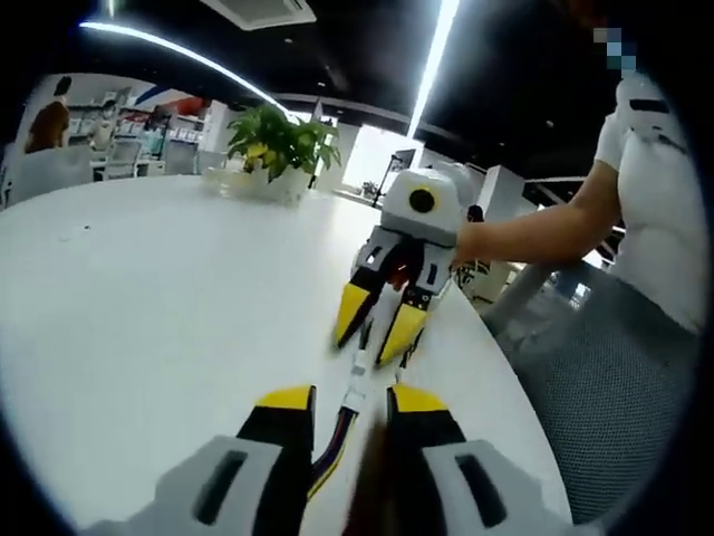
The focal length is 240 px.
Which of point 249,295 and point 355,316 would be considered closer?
point 355,316

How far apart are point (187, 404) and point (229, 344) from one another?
5.5cm

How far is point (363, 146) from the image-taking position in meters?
5.191

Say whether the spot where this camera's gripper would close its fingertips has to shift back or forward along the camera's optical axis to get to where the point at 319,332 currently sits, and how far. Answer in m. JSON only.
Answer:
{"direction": "forward", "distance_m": 0.058}

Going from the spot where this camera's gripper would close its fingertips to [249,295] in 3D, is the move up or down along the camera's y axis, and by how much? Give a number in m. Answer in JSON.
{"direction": "up", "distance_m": 0.036}

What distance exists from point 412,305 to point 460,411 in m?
0.090

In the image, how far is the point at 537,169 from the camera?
3.359 m

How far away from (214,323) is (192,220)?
278 mm

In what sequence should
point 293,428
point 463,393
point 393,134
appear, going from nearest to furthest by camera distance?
point 293,428 < point 463,393 < point 393,134

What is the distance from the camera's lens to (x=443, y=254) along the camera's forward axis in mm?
216

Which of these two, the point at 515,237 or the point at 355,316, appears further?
the point at 515,237

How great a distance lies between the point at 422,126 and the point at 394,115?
690 millimetres

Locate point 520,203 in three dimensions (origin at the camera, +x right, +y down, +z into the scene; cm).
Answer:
(396.8, -178.0, 437.5)

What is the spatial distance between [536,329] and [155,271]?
1.466 feet

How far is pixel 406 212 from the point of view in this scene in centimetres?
20.9

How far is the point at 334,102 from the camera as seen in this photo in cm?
447.3

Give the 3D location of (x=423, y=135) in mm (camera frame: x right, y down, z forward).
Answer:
(1700, -3481, 4810)

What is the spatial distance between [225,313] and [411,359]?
0.153 meters

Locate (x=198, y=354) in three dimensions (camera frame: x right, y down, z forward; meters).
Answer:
(-0.095, 0.046, 0.116)

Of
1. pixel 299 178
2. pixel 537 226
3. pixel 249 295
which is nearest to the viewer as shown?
pixel 249 295

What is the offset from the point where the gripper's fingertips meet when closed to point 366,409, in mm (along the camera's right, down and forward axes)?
(10, 27, 1)

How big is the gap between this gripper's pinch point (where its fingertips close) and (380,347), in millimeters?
52

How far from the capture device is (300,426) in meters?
0.072

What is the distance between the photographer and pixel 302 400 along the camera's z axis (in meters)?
0.091

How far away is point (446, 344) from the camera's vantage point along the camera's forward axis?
22.2 cm

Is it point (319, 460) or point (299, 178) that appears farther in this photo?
point (299, 178)

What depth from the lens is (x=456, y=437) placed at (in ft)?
0.206
